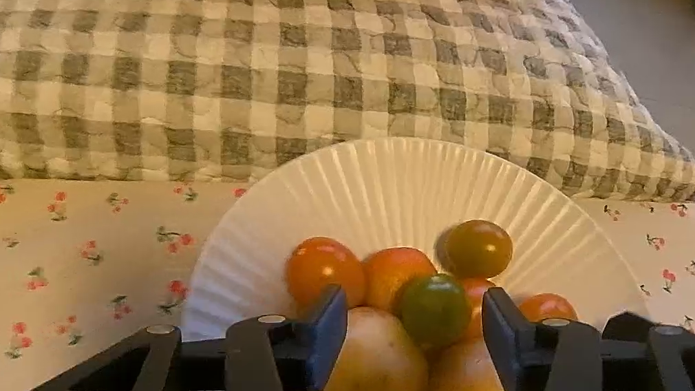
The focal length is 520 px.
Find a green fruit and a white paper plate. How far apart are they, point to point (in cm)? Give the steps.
Green fruit: pixel (435, 310), depth ≈ 19.8 cm
White paper plate: pixel (373, 195), depth ≈ 25.1 cm
Difference across the image ≈ 5.2 cm
Depth difference = 25.1 - 19.8 = 5.3 cm
Distance = √(difference across the image² + depth difference²) = √(5.2² + 5.3²) = 7.4 cm
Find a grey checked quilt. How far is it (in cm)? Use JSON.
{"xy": [79, 56], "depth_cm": 22.5}
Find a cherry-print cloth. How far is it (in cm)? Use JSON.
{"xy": [7, 282], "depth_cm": 19.4}
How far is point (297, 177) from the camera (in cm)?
23.5
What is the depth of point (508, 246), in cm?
24.0
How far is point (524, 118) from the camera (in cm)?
30.6
